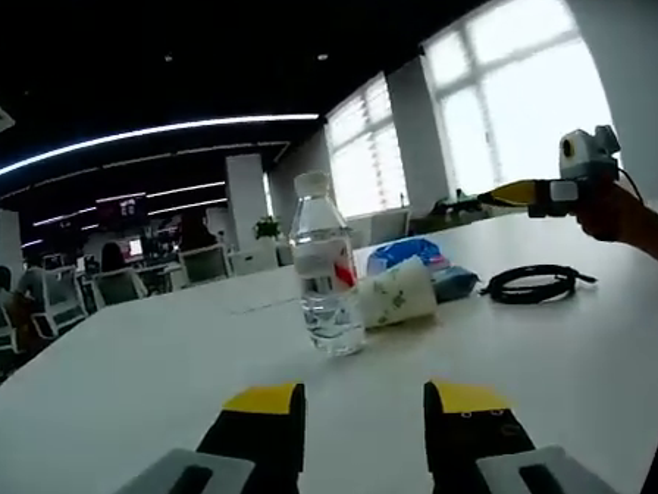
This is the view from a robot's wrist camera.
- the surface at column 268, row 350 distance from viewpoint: 0.360 m.
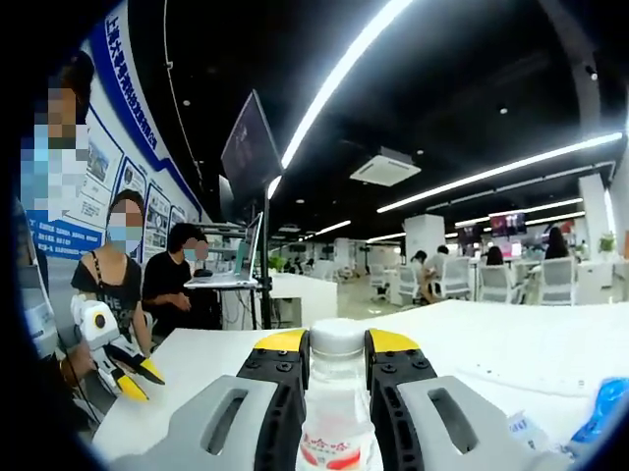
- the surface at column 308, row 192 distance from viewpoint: 4.812 m.
